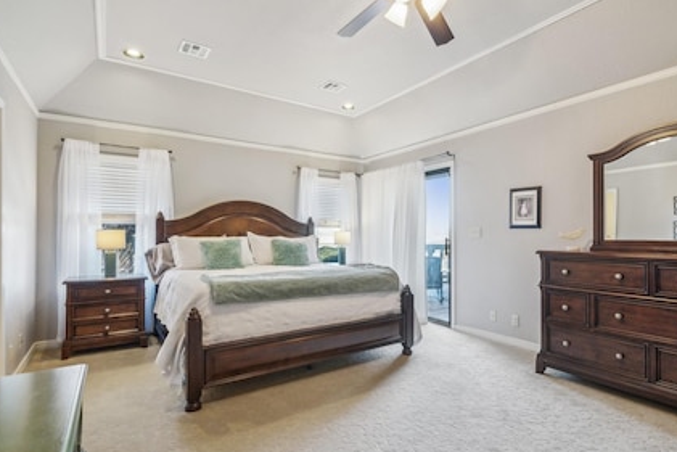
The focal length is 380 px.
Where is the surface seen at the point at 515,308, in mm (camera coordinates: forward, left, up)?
(4016, -1926, -883)

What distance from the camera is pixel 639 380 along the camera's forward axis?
259 cm

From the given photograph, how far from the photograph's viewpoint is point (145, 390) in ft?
10.2

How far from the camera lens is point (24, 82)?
3529mm

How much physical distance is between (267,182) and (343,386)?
347cm

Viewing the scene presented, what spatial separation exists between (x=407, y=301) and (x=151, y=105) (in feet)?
11.9

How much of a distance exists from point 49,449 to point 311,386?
81.1 inches

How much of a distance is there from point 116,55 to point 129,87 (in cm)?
56

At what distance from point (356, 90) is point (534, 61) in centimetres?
196

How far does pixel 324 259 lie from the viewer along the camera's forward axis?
19.1 ft

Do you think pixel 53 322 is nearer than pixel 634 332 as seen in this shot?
No

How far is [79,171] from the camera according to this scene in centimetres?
445

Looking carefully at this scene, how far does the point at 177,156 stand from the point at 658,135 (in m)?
5.10

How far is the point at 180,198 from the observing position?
203 inches

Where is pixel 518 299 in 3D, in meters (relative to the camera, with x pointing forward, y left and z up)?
(3.98, -1.95, -0.79)

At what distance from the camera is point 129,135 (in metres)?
4.85

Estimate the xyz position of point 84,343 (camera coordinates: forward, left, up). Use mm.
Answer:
(3971, 2479, -1157)

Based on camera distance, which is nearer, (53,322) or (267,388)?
(267,388)

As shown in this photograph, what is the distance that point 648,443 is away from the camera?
213 centimetres

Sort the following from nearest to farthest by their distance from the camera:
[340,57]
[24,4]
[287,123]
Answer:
1. [24,4]
2. [340,57]
3. [287,123]

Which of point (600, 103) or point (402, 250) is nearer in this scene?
point (600, 103)

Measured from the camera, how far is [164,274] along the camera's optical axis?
14.2 ft

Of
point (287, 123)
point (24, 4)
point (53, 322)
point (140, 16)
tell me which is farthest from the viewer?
point (287, 123)
